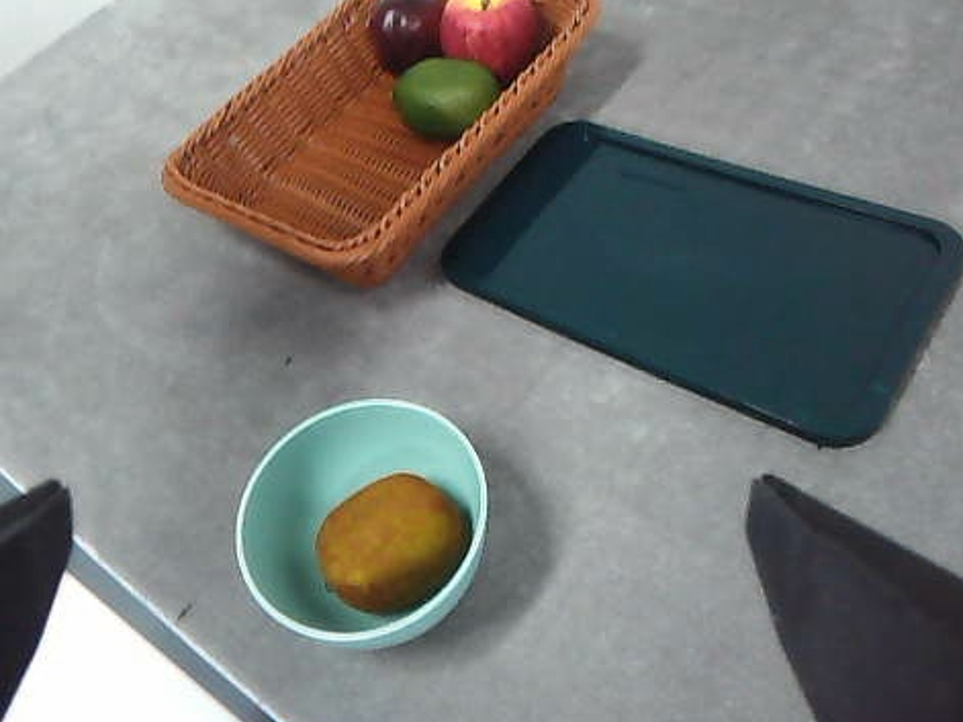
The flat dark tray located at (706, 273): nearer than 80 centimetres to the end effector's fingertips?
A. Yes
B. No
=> A.
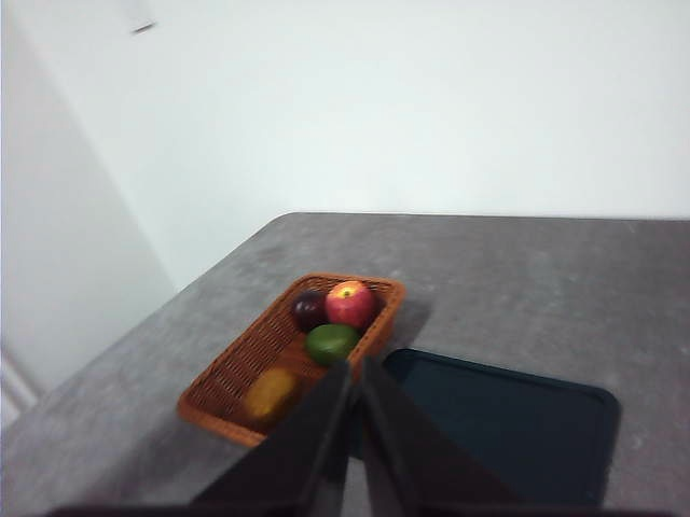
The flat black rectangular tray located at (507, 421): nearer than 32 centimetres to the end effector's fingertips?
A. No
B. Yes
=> A.
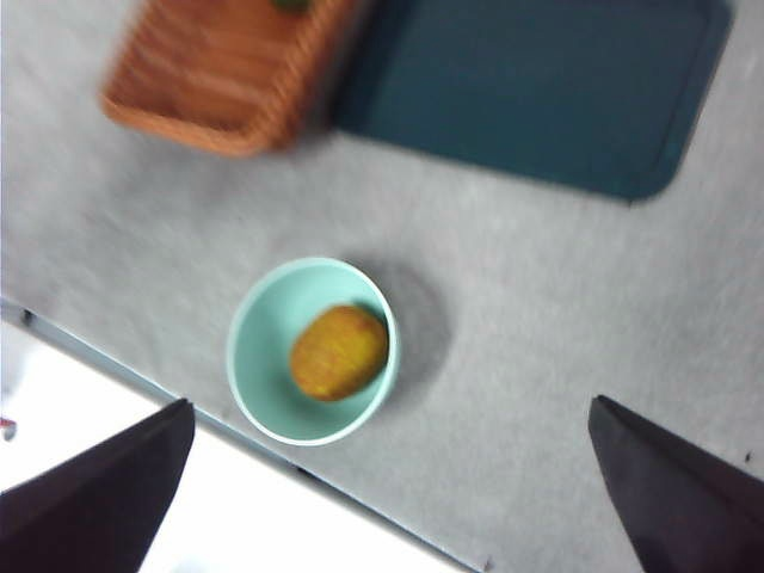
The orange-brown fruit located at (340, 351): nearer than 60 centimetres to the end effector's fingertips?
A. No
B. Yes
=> B.
